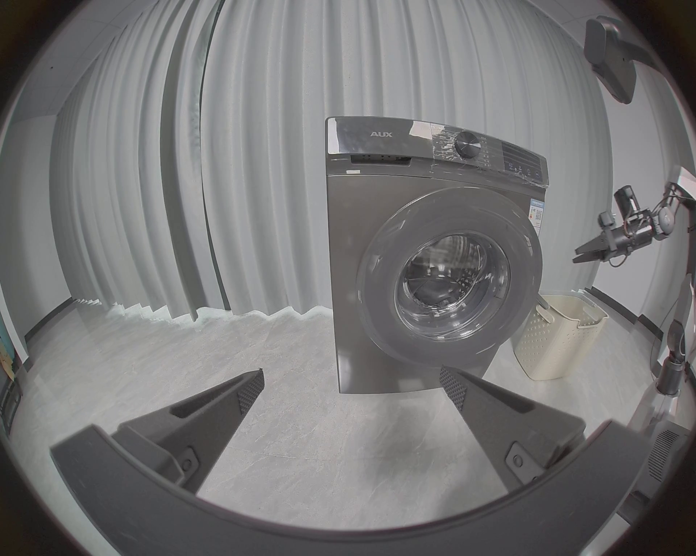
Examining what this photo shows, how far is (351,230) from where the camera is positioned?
396 millimetres

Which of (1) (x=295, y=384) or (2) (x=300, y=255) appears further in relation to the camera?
(2) (x=300, y=255)

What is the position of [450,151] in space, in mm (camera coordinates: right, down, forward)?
(213, -261, 314)

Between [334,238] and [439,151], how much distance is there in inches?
11.42

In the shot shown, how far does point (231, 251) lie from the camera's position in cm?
97.0

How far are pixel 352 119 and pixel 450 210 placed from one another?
26.6 cm

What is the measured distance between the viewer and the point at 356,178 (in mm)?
351

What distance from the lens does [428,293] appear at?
58.6 centimetres

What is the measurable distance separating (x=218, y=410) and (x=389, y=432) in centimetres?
66.7

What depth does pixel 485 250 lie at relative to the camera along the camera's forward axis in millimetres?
415

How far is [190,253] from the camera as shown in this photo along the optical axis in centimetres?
92.6

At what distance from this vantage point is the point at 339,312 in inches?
18.92

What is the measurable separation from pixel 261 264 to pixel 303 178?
0.515 meters

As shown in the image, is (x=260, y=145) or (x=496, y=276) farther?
(x=260, y=145)

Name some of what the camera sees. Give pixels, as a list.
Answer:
- machine (436, 253)

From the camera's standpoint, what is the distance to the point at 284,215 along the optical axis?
0.904m

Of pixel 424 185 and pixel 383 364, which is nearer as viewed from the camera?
pixel 424 185

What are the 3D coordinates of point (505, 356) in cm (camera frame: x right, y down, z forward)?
(79.8, 39.6, 73.2)
